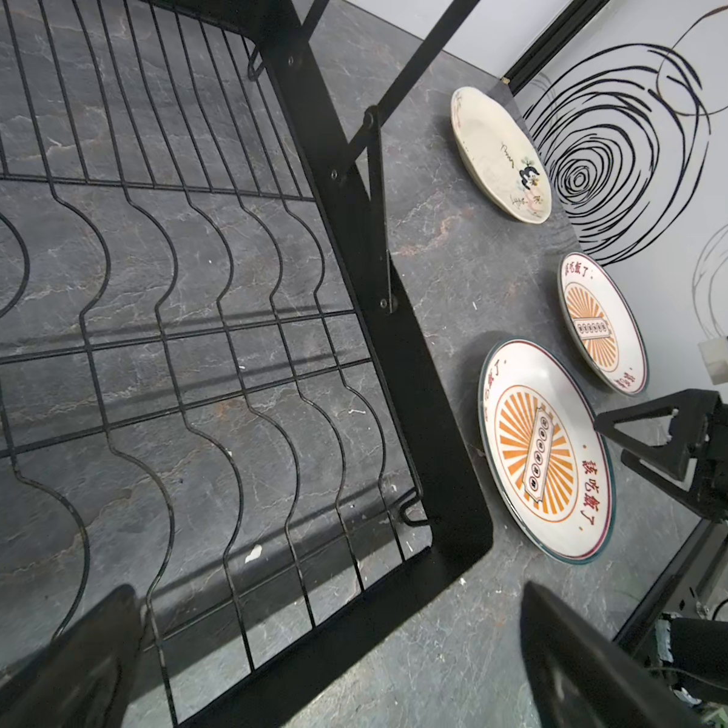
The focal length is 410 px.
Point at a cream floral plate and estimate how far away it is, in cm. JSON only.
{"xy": [498, 158], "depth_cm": 56.4}
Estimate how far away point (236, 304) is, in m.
0.267
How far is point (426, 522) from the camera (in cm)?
29.1
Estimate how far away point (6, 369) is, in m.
0.194
